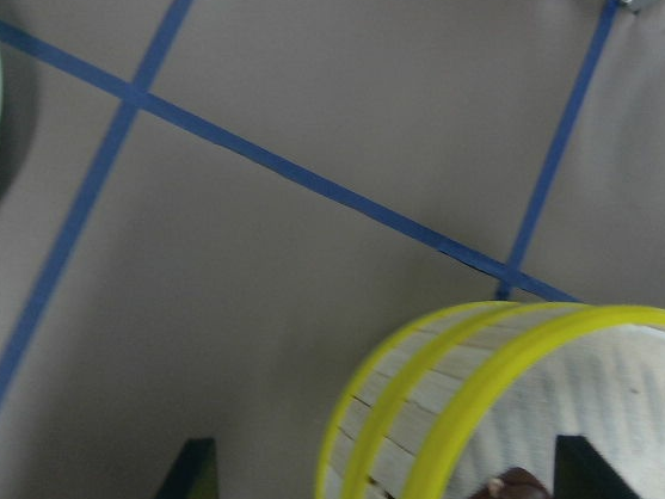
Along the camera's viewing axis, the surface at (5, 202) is 280mm out.
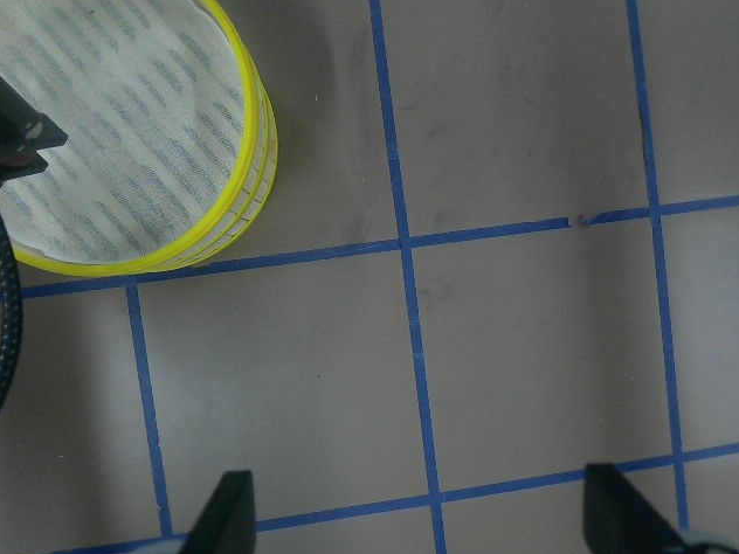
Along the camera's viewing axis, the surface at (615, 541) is 126mm out.
